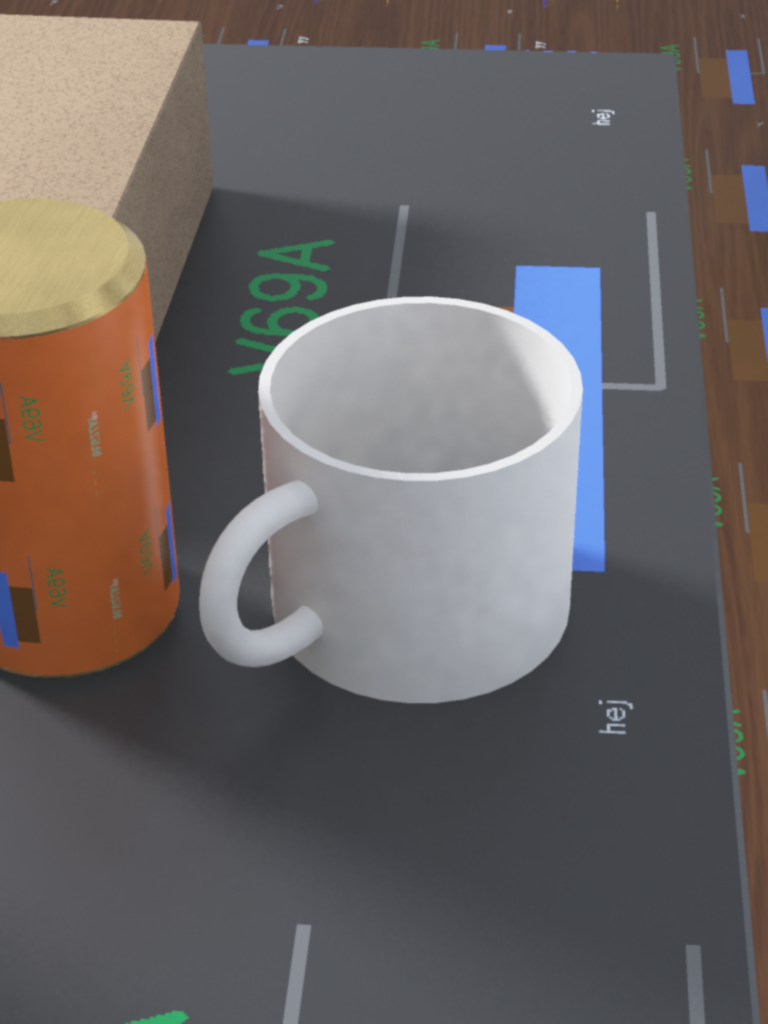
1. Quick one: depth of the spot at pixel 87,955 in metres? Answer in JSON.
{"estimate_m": 0.5}
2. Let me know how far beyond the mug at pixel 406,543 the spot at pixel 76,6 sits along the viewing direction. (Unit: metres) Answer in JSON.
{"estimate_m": 2.5}
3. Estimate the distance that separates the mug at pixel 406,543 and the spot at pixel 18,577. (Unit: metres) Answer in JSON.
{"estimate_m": 0.1}
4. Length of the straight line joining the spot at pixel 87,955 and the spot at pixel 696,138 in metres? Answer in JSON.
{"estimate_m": 2.3}
